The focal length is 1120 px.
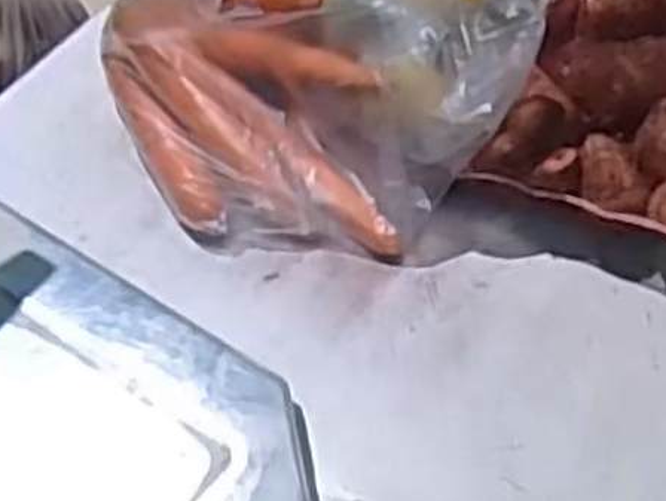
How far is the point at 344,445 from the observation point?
0.73m

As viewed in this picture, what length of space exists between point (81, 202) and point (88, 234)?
0.114 ft

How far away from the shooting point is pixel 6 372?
587 millimetres

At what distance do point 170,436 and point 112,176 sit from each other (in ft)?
1.11

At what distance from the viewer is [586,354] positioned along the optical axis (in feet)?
2.51

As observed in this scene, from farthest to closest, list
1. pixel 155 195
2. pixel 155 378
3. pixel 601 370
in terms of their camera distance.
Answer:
pixel 155 195 → pixel 601 370 → pixel 155 378

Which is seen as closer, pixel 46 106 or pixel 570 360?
pixel 570 360

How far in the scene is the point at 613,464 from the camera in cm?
72.0

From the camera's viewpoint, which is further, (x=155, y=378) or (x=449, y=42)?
(x=449, y=42)

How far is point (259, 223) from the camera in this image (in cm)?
81.5

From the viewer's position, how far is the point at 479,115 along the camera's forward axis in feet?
2.44

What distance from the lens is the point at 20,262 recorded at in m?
0.62

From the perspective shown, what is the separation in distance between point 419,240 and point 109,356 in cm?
28.8

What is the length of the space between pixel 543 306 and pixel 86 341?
0.34m

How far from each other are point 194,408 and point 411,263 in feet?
0.90

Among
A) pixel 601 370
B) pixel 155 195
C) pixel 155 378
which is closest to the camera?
pixel 155 378

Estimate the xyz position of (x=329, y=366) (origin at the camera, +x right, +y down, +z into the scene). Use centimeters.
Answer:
(-0.2, 7.8, 75.6)

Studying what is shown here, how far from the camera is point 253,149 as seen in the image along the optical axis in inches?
31.92

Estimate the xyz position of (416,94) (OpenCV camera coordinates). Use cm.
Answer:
(5.7, -10.6, 76.7)

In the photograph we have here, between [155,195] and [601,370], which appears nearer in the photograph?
[601,370]

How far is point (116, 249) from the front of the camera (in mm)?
815

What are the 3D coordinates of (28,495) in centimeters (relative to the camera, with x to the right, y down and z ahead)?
(-15.0, 12.1, 55.5)

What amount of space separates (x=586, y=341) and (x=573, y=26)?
0.22 meters
